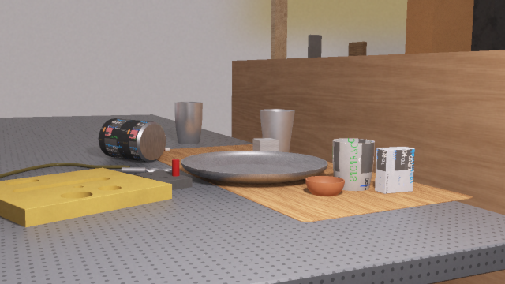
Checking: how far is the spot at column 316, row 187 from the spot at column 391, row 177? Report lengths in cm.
11.1 cm
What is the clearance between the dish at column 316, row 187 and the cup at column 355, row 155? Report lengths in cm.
0.9 cm
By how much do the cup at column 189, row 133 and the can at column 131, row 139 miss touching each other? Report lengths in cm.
19.3 cm
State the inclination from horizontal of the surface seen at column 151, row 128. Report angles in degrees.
89°
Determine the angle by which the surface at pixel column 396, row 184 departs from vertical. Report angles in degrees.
0°
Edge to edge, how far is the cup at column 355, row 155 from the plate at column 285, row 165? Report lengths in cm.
2.2 cm
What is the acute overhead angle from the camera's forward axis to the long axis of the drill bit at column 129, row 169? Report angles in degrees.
88°
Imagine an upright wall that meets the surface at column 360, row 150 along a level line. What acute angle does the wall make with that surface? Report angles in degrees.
1°
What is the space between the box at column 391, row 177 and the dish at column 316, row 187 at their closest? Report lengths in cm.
5.0 cm
